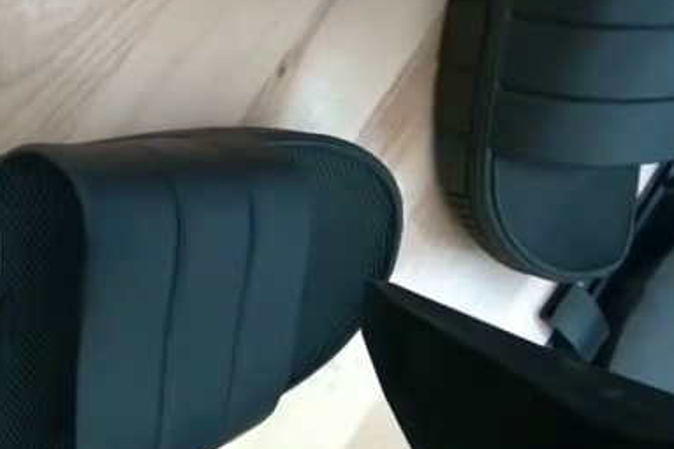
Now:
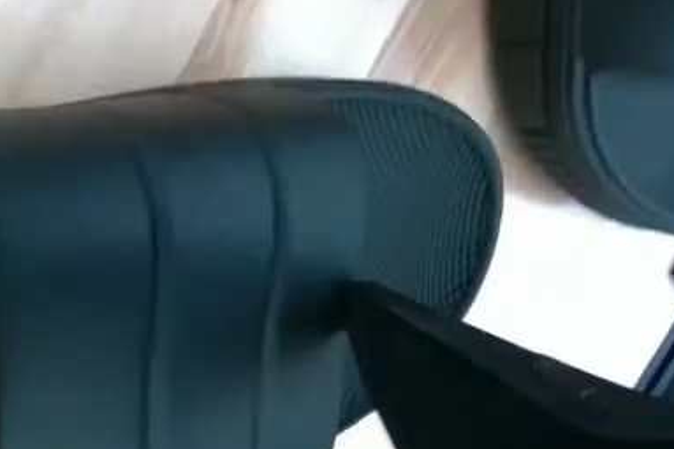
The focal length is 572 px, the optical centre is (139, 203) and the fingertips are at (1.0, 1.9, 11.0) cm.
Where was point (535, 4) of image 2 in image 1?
[465, 108]
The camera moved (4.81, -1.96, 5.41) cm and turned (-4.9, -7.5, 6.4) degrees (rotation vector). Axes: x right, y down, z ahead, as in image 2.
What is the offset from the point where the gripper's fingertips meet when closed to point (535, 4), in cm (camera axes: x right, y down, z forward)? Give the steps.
Match in image 1: (465, 108)
Lens distortion: small
Corrected for the turn = (465, 108) rotated by (4.9, 7.5, -6.4) degrees = (564, 1)
Shift in x = 564 - 535 = 29 px
Pixels from centre = 564 - 139 = 425 px
Depth = (focal length * move right - pixels from centre * move ahead) / shift = (572 * 4.81 - 425 * 5.41) / 29 = (2751.32 - 2299.25) / 29 = 452.07 / 29 = 15.6 cm
Right of the camera ~ 11.0 cm
Down from the camera ~ -5.5 cm
Offset = (right, down, depth) - fingertips = (11.0, -5.5, 15.6) - (1.0, 1.9, 11.0) = (10.0, -7.4, 4.6) cm
If I closed now, would that point be between the fingertips? no
